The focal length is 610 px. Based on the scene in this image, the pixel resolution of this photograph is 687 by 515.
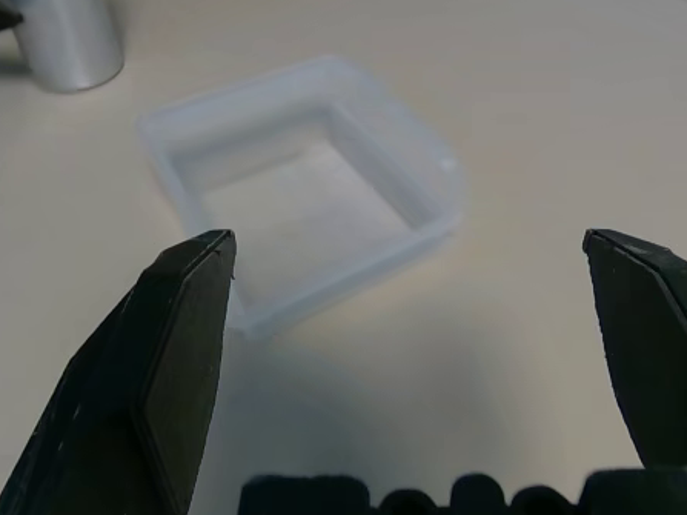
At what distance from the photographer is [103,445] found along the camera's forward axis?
0.076 metres

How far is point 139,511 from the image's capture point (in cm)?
8.4

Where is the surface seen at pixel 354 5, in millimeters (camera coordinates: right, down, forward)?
(8, -189, 443)

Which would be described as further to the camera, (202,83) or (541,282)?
(202,83)

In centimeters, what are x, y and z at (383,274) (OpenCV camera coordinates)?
(1.7, 0.7, 25.9)

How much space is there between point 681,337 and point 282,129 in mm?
252

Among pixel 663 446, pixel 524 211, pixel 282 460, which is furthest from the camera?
pixel 524 211

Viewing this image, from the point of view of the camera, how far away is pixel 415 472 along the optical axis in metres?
0.202

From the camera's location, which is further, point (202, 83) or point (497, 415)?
point (202, 83)

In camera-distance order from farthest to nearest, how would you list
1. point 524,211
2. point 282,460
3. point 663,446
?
point 524,211 → point 282,460 → point 663,446

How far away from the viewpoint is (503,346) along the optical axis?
235 millimetres

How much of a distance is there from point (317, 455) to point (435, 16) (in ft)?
1.107

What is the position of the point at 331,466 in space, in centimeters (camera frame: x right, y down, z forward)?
(-0.4, 6.8, 20.3)

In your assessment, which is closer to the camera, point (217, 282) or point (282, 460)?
point (217, 282)

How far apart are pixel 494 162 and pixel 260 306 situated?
0.146 meters

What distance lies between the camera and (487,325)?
9.54 inches

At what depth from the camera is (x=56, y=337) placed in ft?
0.780

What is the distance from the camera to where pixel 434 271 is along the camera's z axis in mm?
260

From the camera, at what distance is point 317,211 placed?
0.283 m

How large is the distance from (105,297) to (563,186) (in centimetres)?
21.8

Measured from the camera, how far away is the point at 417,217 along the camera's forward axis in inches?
10.96

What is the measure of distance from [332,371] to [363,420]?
0.074ft

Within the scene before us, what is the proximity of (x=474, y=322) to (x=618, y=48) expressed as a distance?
0.261 m
